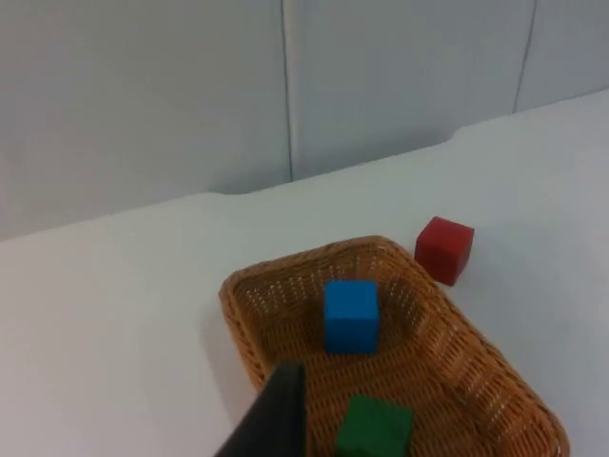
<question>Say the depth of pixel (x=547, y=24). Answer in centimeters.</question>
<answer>It's roughly 90.2 centimeters from the lens.</answer>
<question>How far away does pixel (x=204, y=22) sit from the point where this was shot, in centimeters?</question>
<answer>About 67.1 centimeters from the camera.</answer>
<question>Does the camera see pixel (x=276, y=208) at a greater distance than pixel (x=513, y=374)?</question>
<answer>yes</answer>
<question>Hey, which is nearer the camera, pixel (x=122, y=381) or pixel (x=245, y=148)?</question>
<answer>Pixel (x=122, y=381), it seems.</answer>
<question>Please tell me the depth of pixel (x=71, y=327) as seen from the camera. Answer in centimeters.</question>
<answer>Roughly 60.3 centimeters from the viewpoint.</answer>
